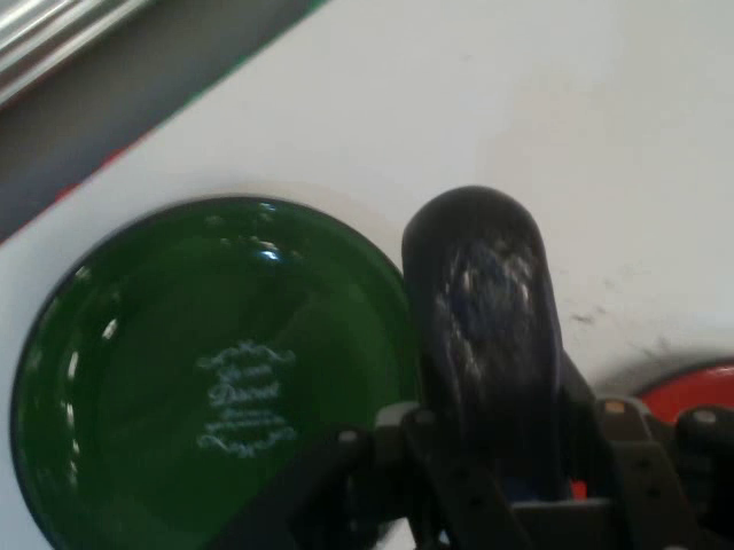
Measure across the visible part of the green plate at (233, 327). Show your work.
Actual size: about 22.9 cm
Edge pixels: (21, 486), (370, 243)
Size in pixels = sqrt((370 - 21)^2 + (486 - 243)^2) = 425 px
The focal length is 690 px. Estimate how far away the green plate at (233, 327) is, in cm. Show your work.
Depth = focal length * actual size / size in pixels = 690 * 22.9 / 425 = 37.2 cm
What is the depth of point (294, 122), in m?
0.440
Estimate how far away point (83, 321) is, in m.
0.402
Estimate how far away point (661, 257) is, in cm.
43.2
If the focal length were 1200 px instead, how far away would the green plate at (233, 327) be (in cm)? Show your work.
Depth = focal length * actual size / size in pixels = 1200 * 22.9 / 425 = 64.7 cm
